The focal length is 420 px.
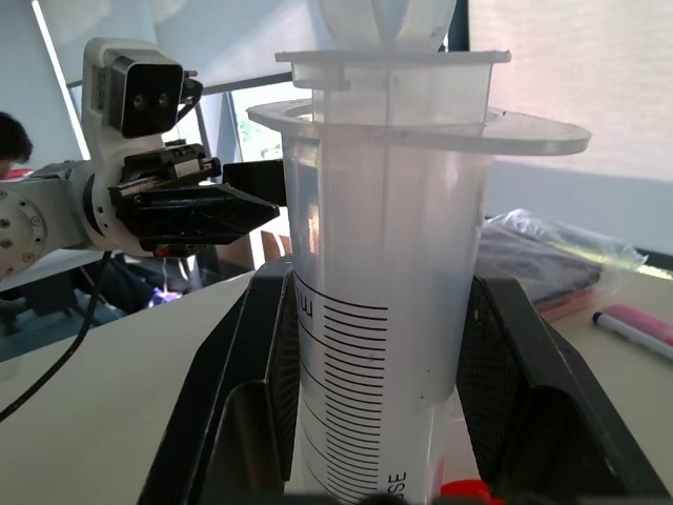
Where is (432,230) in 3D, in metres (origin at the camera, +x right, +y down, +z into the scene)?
(0.016, -0.003, 0.066)

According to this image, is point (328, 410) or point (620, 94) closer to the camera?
point (328, 410)

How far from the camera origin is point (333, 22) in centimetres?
6.8

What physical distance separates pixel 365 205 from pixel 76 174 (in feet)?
0.897

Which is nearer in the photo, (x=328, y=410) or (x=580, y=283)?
(x=328, y=410)

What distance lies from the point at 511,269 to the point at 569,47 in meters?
0.486

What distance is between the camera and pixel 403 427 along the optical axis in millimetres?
81

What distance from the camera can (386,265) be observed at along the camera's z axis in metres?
0.067

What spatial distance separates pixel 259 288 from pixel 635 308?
0.554m

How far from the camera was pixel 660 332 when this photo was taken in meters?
0.414

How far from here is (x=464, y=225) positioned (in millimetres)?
68

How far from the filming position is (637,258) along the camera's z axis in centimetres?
54.0

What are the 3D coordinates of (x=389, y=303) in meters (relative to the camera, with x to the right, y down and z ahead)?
(0.010, 0.009, 0.069)

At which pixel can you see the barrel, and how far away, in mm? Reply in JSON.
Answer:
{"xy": [383, 317], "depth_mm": 70}

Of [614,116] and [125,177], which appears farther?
[614,116]

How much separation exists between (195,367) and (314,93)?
0.047 meters

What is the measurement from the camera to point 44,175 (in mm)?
284

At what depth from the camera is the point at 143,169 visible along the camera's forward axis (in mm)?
247
